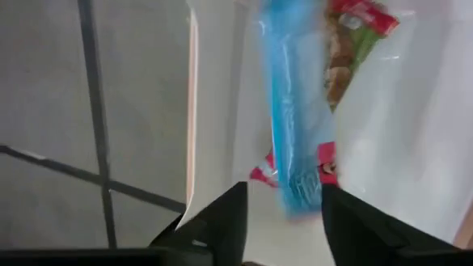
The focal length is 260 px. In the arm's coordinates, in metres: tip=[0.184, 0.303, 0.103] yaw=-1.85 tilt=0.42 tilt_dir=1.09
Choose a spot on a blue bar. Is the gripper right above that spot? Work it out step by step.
Blue bar: pixel (289, 121)
Going straight down, the gripper lands at: (308, 164)
Offset right in the picture ~ -0.010 m
Offset up in the picture ~ 0.024 m
Picture right, in the arm's axes = (cos(yaw), sin(yaw)) = (cos(-1.85), sin(-1.85)) = (-0.276, -0.961)
Picture up, in the arm's axes = (-sin(yaw), cos(yaw)) = (0.961, -0.276)
Move = offset right * picture right + offset up * picture up = -0.010 * (-0.276, -0.961) + 0.024 * (0.961, -0.276) = (0.026, 0.003) m
Goal = tip + move = (0.184, 0.303) + (0.026, 0.003) = (0.210, 0.306) m
Length of the move = sqrt(0.026**2 + 0.003**2) = 0.026 m
Lined up (within 0.02 m)? 0.026 >= 0.02, so no
